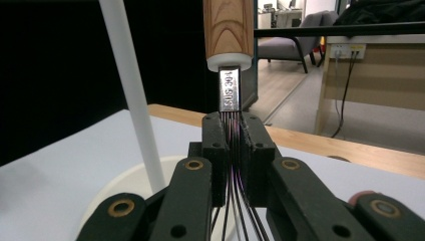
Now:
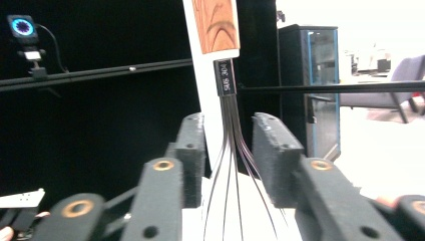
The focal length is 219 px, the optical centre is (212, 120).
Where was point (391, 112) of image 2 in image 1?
[297, 65]
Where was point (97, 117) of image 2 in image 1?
out of view
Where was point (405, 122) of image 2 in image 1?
[306, 72]
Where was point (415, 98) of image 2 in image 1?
[314, 53]
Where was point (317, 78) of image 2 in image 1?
hidden
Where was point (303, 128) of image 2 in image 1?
hidden
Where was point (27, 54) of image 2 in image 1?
out of view
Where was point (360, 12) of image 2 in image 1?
out of view
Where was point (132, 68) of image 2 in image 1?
out of view
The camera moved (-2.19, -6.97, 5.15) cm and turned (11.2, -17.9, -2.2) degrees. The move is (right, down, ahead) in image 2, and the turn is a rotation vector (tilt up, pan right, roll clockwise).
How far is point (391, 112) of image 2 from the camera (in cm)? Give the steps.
In image 1: (297, 65)
Lens distortion: small
Without the rotation = (297, 65) rotated by (-11.2, 17.9, 2.2) degrees = (387, 108)
Parallax in x = 387 - 391 = -4 px, too small to triangulate
Depth by eye ≈ 299.6 cm
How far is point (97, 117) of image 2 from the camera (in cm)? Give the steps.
In image 1: out of view, so can't triangulate
Depth by eye ≈ 106.7 cm
